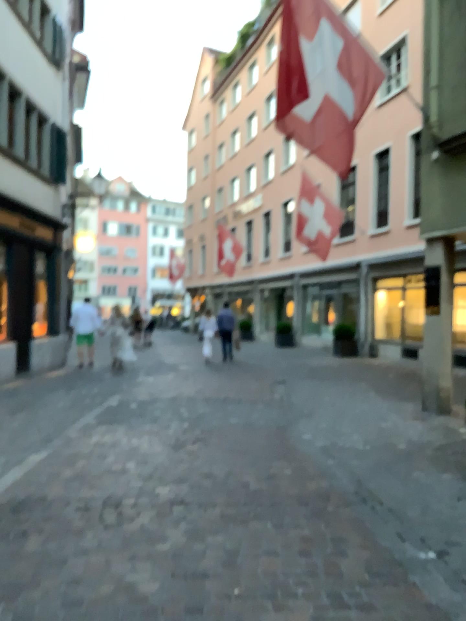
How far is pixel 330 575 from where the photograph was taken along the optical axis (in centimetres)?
269

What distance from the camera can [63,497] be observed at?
12.1ft

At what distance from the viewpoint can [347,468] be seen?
4.55m

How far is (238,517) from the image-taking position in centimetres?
338

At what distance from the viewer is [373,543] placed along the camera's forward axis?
10.2ft

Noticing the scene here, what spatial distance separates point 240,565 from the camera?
2.73 m

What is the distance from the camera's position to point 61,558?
279 cm

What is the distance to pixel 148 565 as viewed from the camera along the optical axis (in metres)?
2.71

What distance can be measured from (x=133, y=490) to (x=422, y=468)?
2490 millimetres

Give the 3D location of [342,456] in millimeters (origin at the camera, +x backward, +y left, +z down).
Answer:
(-4883, -1022, 1414)

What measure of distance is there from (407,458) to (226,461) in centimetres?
169

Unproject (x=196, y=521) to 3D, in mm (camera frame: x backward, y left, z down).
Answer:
(-3279, 221, 1358)

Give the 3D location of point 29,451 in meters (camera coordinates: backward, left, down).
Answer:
(-4.73, 1.83, 1.33)

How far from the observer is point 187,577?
8.49ft
